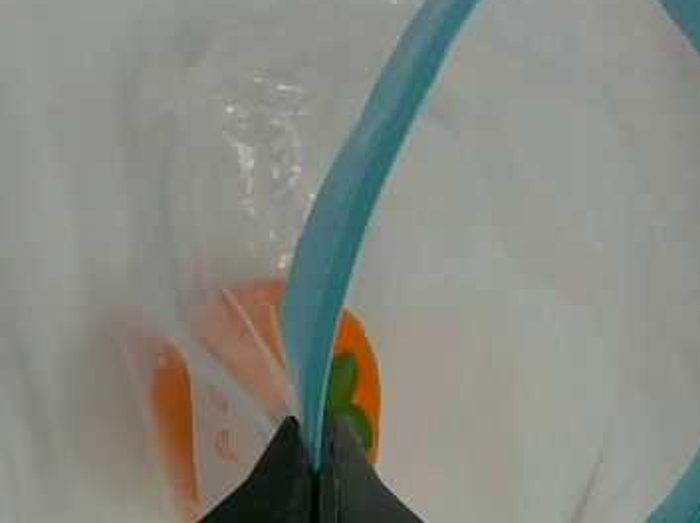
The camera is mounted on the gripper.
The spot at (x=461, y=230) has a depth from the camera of 0.341 m.
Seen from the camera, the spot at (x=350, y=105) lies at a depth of 0.319 m.
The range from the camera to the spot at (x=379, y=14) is 0.331 m.
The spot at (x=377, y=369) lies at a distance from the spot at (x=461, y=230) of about 0.073 m.
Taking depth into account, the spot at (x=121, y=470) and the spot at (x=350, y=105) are 0.167 m apart.
